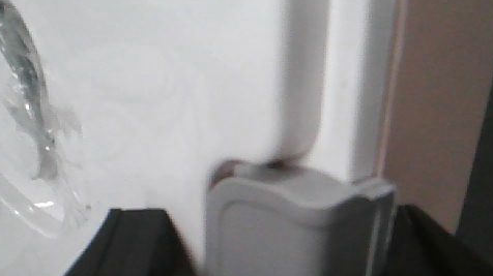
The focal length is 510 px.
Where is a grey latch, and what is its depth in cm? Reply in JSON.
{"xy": [296, 238], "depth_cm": 8.0}
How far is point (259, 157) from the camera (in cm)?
8.7
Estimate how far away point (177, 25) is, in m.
0.094
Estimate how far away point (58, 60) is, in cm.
12.8
